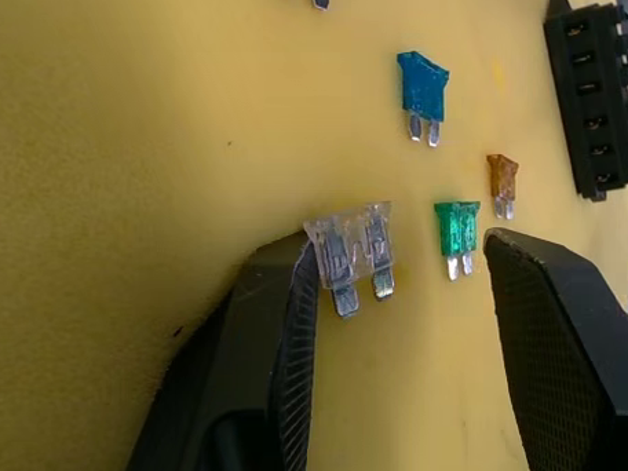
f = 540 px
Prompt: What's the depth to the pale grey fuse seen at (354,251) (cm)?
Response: 9.9 cm

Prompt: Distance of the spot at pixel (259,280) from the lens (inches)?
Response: 2.9 in

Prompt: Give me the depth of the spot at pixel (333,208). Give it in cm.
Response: 10.0 cm

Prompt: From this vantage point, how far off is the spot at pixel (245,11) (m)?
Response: 0.088 m

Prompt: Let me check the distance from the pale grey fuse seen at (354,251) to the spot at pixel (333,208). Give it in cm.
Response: 0.9 cm

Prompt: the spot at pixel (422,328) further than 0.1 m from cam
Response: yes

